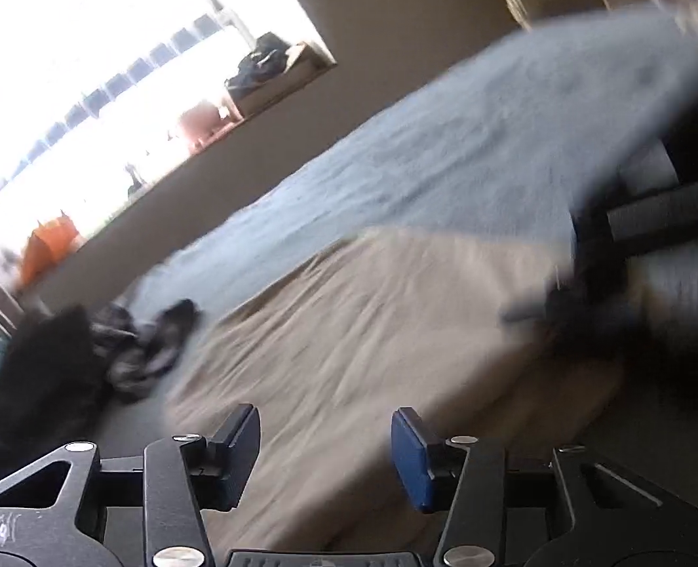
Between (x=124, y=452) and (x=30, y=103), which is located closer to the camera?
(x=124, y=452)

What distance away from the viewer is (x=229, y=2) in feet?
6.612

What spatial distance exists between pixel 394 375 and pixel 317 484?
0.064 metres

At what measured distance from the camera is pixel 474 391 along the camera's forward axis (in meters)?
0.188

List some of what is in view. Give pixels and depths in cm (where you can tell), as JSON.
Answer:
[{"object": "beige garment", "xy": [362, 330], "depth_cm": 27.7}, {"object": "bright window", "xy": [74, 55]}, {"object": "black garment", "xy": [41, 376], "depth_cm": 50.7}, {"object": "grey bed cover", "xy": [454, 153], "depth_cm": 54.7}]

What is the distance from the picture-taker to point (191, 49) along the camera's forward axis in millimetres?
2036

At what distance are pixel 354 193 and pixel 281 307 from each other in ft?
1.043

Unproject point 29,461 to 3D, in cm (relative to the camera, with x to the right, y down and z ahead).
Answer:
(-36.0, 19.8, 44.7)

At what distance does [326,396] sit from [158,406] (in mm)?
265

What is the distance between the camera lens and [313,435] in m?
0.219

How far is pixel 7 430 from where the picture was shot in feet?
1.544

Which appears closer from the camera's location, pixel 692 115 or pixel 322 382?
pixel 692 115

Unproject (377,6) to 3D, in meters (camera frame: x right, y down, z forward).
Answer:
(0.109, -0.974, 1.545)

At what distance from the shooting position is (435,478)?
10.3 centimetres

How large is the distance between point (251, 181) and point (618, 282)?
5.054 ft

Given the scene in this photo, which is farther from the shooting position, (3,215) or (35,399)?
(3,215)

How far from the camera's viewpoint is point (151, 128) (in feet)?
6.793

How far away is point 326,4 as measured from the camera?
4.957 feet
